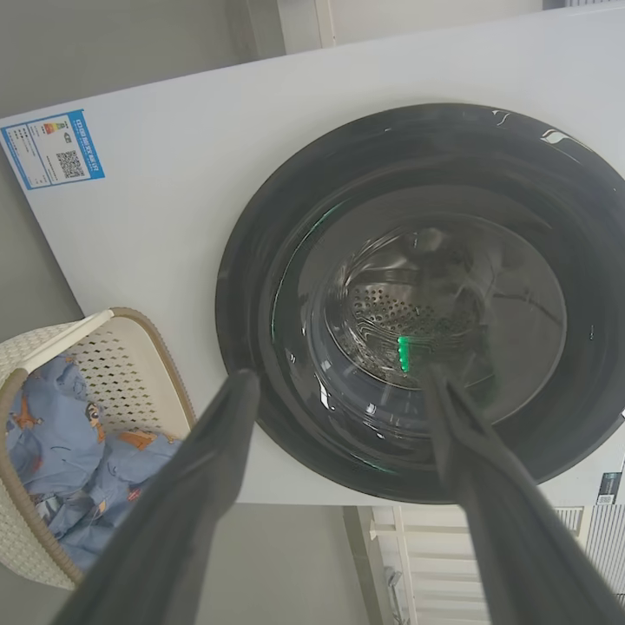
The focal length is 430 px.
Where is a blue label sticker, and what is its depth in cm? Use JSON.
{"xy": [49, 141], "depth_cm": 43.9}
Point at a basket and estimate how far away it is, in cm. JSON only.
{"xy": [115, 344], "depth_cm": 51.9}
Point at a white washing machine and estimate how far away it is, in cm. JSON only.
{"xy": [489, 198], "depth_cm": 41.3}
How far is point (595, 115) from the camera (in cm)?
36.7
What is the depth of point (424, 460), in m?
0.57
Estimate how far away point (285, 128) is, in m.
0.40
